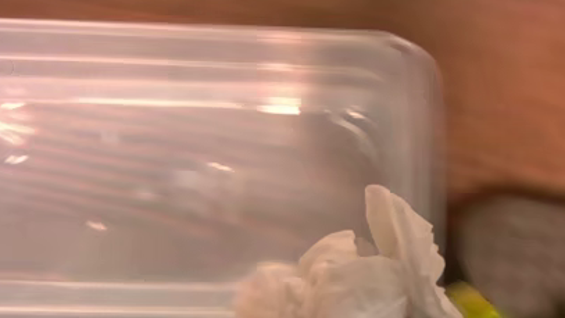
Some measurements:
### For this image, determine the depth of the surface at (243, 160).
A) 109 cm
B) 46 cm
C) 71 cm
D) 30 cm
D

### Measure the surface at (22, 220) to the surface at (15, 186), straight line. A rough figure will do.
2 cm

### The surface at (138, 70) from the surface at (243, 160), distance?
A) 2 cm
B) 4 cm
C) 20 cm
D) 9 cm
D

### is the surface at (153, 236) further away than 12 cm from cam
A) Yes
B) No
A

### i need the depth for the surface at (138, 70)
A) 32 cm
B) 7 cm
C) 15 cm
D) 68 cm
A

